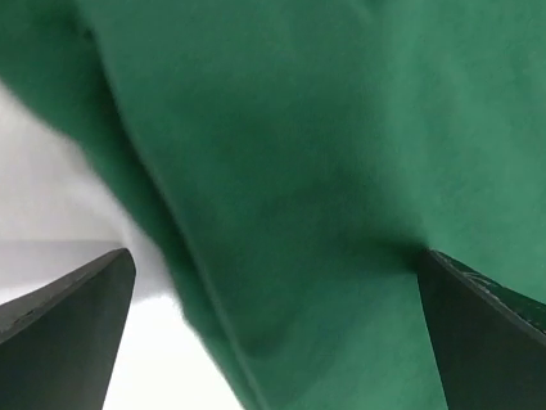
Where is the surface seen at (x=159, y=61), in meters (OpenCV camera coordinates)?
(-0.027, -0.033, 0.117)

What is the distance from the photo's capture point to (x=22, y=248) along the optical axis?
0.14m

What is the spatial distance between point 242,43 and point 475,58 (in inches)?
2.83

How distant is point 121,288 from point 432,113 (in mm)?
100

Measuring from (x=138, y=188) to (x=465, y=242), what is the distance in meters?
0.10

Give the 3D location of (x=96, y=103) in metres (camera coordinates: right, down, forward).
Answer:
(-0.044, -0.025, 0.125)

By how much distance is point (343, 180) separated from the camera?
134mm

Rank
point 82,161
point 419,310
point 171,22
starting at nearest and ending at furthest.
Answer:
1. point 171,22
2. point 82,161
3. point 419,310

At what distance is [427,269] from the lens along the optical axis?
0.463 feet

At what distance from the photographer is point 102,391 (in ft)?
0.41

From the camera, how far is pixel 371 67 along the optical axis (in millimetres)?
130

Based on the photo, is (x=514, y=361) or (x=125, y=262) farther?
(x=125, y=262)

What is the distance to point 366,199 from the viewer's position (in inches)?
5.44

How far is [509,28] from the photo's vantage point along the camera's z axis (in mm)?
149

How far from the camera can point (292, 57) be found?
0.12 meters

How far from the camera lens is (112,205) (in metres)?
0.14

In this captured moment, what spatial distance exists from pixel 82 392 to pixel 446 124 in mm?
119

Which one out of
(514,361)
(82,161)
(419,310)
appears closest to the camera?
(514,361)

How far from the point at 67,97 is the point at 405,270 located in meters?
0.11

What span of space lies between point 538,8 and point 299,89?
0.08 meters

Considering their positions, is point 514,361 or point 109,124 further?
point 109,124

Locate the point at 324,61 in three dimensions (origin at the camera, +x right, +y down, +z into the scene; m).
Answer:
(0.012, -0.036, 0.125)

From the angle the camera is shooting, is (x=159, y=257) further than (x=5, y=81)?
Yes
